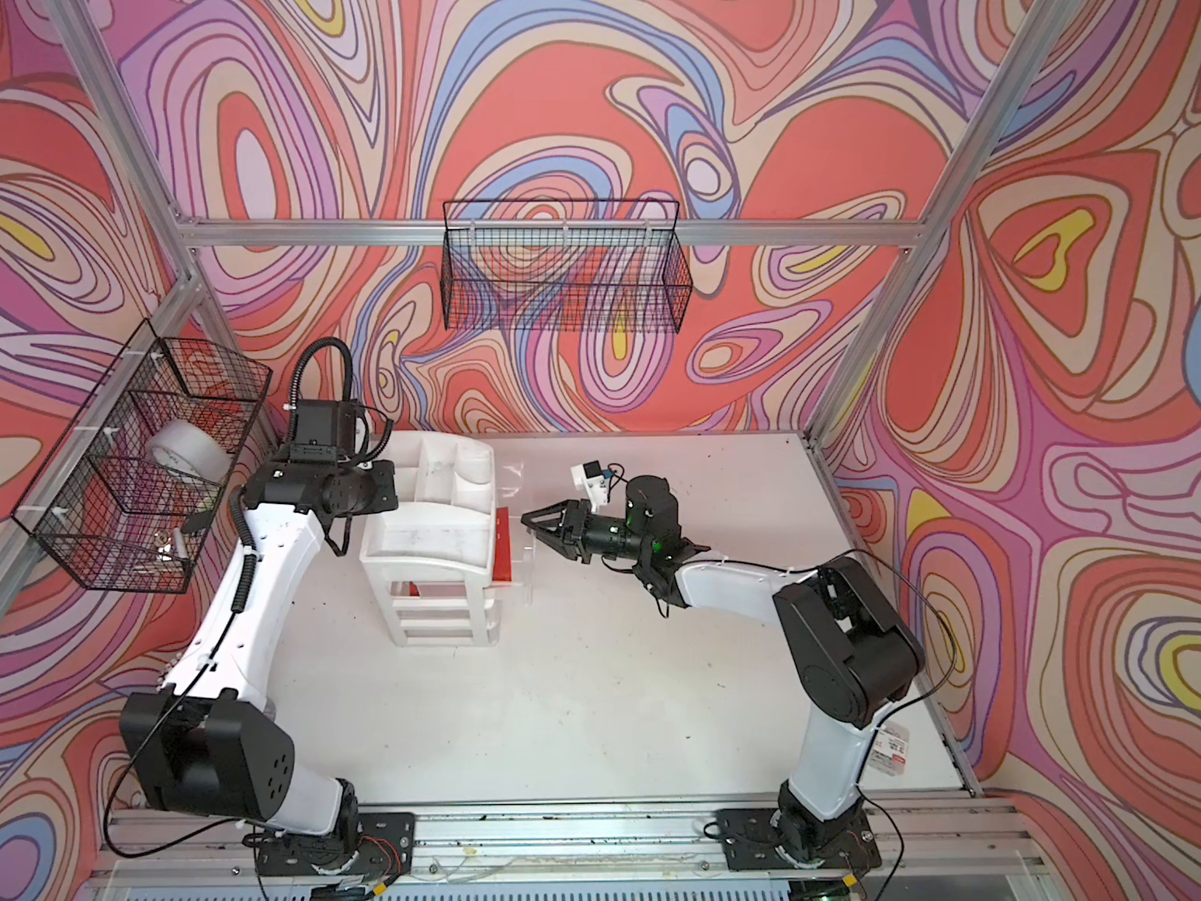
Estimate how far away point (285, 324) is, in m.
1.059
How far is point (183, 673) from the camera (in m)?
0.429
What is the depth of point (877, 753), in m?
0.808
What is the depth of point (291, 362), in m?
1.122
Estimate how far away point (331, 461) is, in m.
0.599
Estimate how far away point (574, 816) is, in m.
0.785
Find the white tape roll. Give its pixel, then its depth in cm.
(185, 449), 74.9 cm
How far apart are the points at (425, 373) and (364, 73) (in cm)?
50.1
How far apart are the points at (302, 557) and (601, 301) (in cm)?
74.5
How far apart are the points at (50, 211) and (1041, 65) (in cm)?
125.0
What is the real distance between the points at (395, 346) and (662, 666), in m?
0.755
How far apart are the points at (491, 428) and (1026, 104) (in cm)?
96.3
